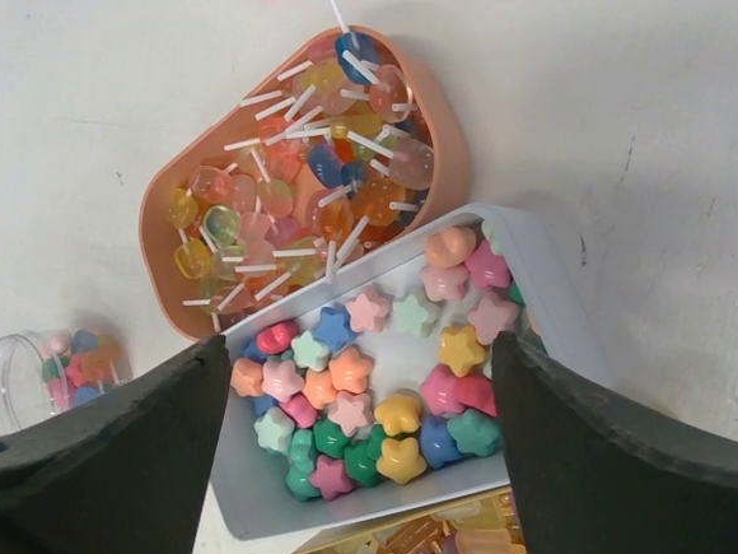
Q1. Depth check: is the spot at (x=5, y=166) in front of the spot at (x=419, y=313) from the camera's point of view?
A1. No.

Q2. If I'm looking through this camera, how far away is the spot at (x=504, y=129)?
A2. About 24.8 centimetres.

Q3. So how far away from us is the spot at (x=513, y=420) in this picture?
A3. About 12.6 centimetres.

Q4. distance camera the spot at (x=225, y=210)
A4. About 31.7 centimetres.

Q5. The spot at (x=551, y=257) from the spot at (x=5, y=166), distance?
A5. About 47.3 centimetres.

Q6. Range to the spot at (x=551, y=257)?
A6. About 22.9 centimetres.

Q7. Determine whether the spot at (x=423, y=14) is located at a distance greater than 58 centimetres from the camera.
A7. No.

